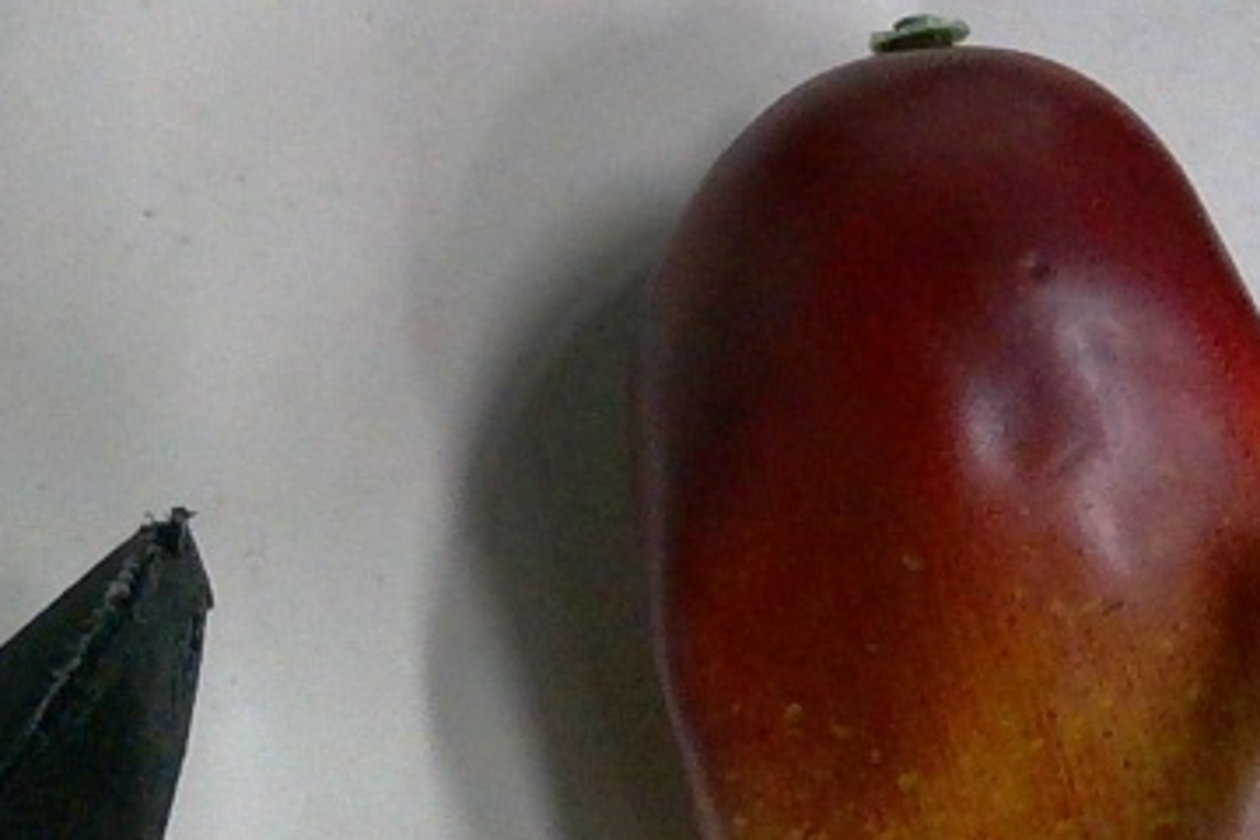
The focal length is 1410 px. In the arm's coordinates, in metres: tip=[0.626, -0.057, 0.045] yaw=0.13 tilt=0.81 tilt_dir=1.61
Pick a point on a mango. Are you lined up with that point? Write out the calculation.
Mango: at (1030, 596)
Spot straight below the gripper: (745, 565)
Offset right in the picture ≈ 0.020 m
Offset up in the picture ≈ -0.004 m
Picture right, in the arm's axes = (cos(yaw), sin(yaw)) = (cos(0.13), sin(0.13)) = (0.992, 0.130)
Picture up, in the arm's axes = (-sin(yaw), cos(yaw)) = (-0.130, 0.992)
Move = offset right × picture right + offset up × picture up = 0.020 × (0.992, 0.130) + (-0.004) × (-0.130, 0.992) = (0.020, -0.001) m
Target = tip + move = (0.626, -0.057) + (0.020, -0.001) = (0.646, -0.058) m
Length of the move = √(0.020² + (-0.001)²) = 0.02002 m
Lined up (within 0.02 m)? 0.02002 ≥ 0.02, so no
